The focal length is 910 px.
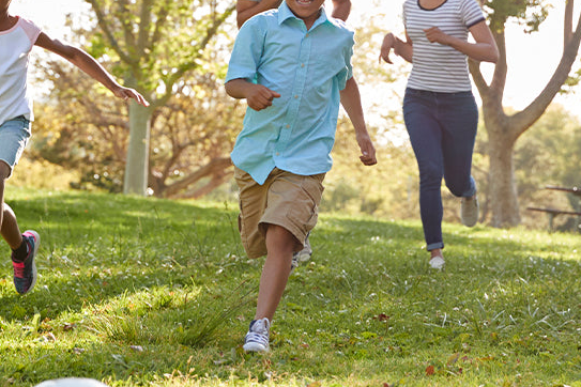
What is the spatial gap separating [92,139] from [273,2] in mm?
25922

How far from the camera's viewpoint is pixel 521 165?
58970 millimetres

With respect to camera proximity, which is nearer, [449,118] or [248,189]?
[248,189]

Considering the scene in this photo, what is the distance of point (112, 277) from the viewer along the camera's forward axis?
6699mm

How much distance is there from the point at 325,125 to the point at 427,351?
1.37 meters

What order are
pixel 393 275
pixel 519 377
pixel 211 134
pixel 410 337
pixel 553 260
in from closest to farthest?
pixel 519 377 → pixel 410 337 → pixel 393 275 → pixel 553 260 → pixel 211 134

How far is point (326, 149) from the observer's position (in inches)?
193

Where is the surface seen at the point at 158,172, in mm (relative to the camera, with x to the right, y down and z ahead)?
(-4866, -771, 33389)

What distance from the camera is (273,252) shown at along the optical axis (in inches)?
191

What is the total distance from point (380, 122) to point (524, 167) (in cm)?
2742

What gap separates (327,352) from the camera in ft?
16.7

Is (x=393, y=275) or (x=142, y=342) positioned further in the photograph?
(x=393, y=275)

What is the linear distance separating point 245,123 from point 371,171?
33.8m

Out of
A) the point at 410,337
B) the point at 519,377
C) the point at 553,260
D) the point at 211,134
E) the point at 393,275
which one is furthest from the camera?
the point at 211,134

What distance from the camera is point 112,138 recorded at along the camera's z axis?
104ft

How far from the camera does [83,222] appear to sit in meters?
9.92

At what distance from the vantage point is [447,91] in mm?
7479

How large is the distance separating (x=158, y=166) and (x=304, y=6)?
2895 centimetres

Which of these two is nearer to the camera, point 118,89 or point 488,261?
point 118,89

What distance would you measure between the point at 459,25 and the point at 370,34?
2622 centimetres

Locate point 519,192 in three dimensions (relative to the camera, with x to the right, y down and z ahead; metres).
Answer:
(14.10, -0.05, 58.21)

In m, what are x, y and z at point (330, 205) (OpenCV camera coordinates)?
(2.54, 0.80, 60.12)

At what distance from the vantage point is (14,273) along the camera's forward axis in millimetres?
5973
